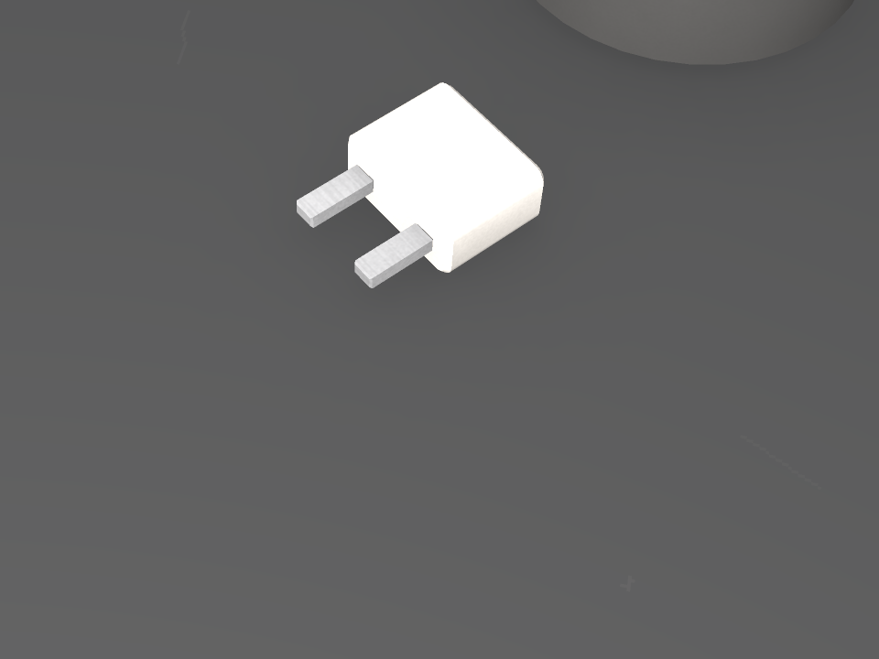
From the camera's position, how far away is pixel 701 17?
1.332 ft

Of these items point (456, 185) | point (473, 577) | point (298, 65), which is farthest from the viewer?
point (298, 65)

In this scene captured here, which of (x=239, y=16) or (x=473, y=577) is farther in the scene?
(x=239, y=16)

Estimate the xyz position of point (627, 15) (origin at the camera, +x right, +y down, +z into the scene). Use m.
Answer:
(0.047, -0.079, 0.411)

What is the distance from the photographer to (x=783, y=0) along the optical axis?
0.41 m

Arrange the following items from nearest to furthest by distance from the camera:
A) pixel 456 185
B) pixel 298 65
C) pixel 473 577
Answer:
pixel 473 577 < pixel 456 185 < pixel 298 65

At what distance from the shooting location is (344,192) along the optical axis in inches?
15.05

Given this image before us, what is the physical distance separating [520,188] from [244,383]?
7.7 centimetres

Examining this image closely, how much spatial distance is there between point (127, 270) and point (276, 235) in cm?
3.6

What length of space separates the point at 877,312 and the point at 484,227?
9.4 cm

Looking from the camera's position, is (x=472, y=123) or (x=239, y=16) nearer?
(x=472, y=123)

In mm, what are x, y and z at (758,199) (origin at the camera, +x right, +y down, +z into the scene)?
(78, -32, 401)

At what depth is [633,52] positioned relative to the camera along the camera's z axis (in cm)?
42.1

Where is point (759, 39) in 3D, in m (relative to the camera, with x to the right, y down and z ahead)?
(0.081, -0.073, 0.415)

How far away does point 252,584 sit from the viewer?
0.34 metres

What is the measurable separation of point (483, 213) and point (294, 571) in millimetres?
93

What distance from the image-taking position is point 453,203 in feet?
1.22

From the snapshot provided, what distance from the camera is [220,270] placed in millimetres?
382

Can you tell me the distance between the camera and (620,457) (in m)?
0.36

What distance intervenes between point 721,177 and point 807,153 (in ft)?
0.08

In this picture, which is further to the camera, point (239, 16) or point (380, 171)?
point (239, 16)

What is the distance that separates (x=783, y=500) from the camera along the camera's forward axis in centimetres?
35.4

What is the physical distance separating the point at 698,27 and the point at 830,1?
0.122ft
